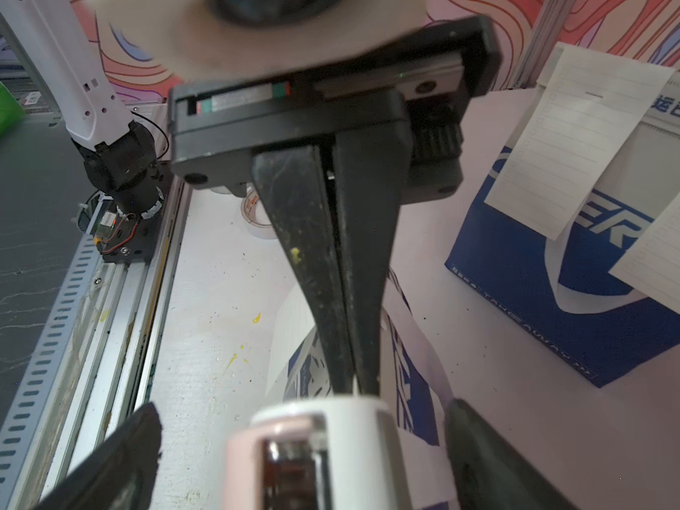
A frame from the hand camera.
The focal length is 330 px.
how much further does the gripper need to advance to be level with the receipt located at (x=602, y=90)
[meters] Leave out the unit. -> 0.232
camera image wise should i go up or down to be aiming at the receipt located at (x=602, y=90) -> up
In image terms, is the receipt located at (x=602, y=90) left of the end effector? (Y/N) -> N
